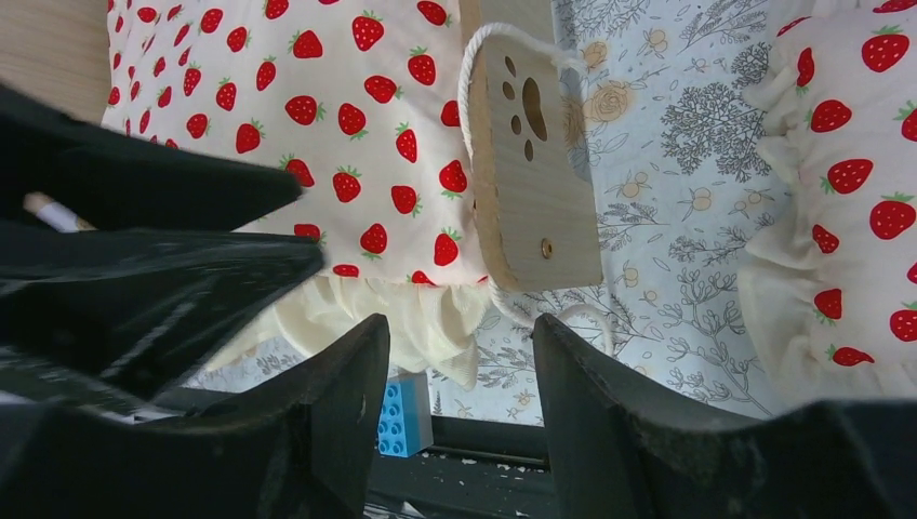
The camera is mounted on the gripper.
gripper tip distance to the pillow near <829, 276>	8 in.
